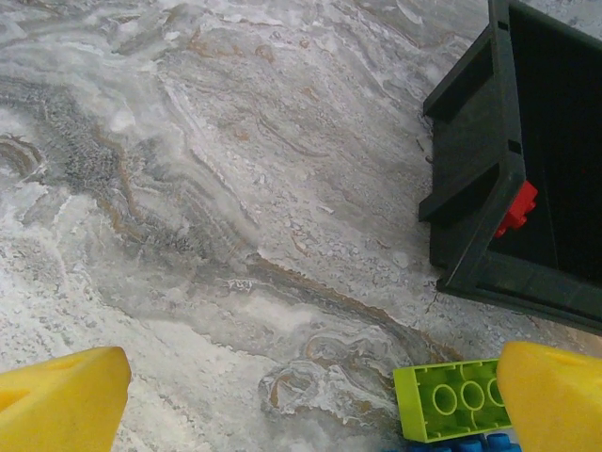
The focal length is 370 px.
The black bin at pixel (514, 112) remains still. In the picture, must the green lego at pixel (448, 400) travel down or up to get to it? up
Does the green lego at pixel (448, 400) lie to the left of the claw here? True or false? false
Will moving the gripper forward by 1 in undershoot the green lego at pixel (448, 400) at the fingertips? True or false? true
